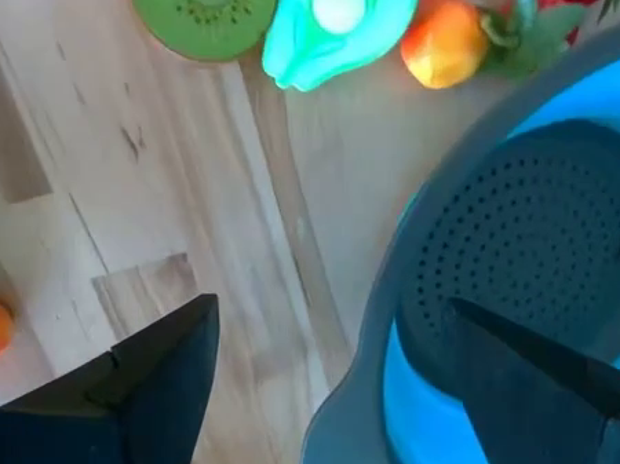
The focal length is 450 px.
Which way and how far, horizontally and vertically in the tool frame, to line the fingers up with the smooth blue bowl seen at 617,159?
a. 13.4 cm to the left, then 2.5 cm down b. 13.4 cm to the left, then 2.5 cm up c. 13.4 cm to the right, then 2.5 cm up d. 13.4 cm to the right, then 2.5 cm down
c
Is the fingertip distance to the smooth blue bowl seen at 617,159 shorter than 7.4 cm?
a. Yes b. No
b
